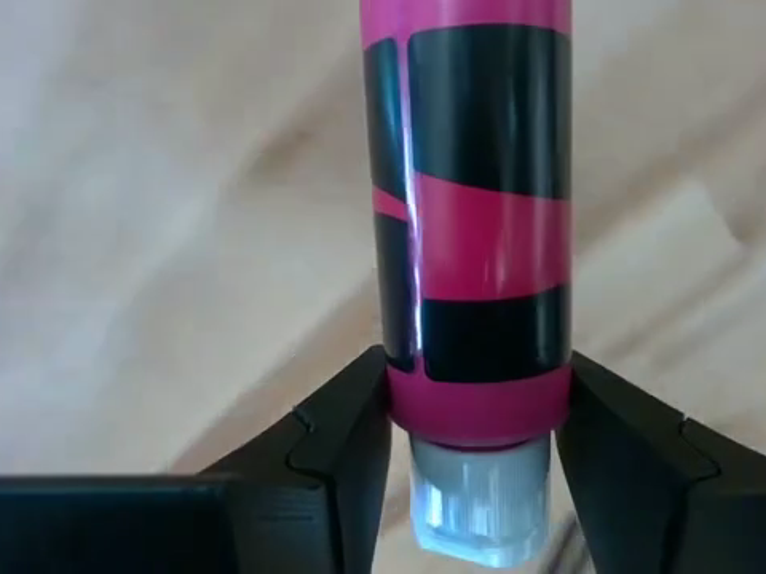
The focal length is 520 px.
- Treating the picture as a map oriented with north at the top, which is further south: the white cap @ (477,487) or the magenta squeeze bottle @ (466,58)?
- The white cap.
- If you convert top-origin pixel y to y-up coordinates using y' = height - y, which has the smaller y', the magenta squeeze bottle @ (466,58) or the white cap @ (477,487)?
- The white cap.
